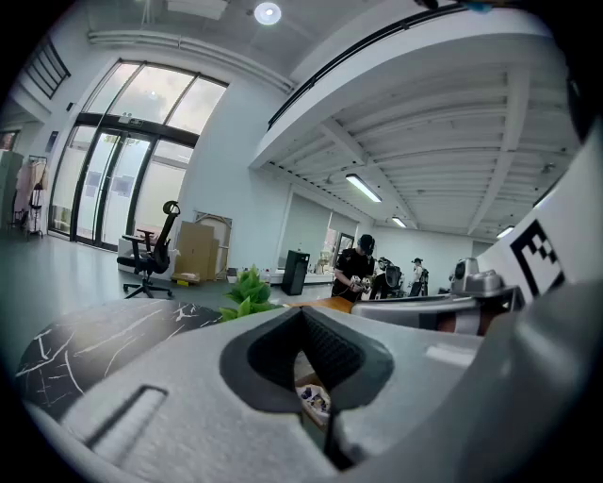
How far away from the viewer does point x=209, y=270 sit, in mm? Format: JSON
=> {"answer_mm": 2345}
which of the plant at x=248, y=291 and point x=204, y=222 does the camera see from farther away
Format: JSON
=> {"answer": "point x=204, y=222"}
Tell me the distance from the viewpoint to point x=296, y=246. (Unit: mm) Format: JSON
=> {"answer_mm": 3887}
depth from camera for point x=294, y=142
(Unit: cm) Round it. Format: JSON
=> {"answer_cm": 214}
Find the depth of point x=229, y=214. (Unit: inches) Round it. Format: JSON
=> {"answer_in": 106}
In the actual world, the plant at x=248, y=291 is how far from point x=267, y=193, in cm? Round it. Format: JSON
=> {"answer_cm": 305}
